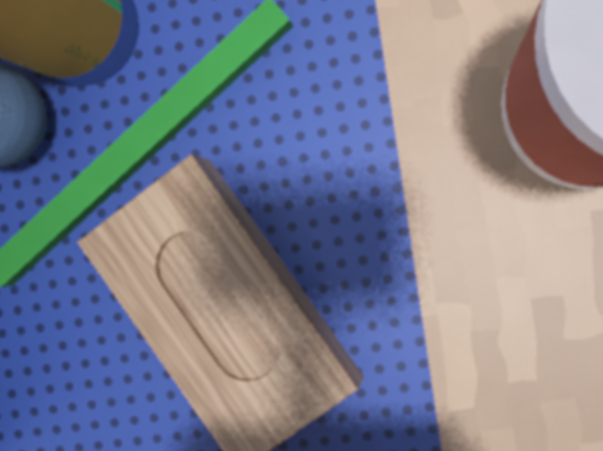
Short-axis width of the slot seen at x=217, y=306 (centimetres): 2.6
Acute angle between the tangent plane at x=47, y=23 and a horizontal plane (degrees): 90
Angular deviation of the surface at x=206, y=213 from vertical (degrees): 90
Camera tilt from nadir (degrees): 11
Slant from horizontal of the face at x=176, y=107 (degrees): 1
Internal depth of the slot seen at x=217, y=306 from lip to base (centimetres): 0.4
